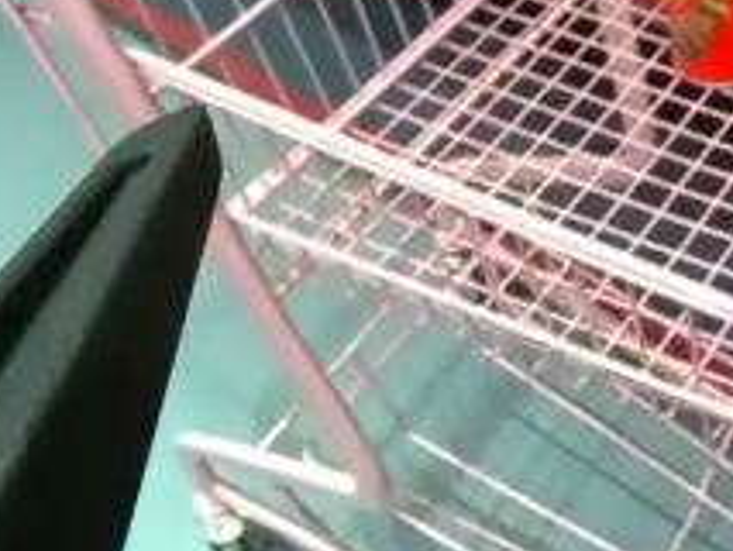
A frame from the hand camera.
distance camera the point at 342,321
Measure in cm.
135.0 centimetres
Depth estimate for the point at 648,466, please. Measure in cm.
116.5 centimetres
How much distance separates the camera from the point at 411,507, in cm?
121.2 centimetres
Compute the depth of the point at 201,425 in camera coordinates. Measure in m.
1.299 metres
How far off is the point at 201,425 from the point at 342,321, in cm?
19.2 centimetres
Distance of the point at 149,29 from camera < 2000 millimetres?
yes
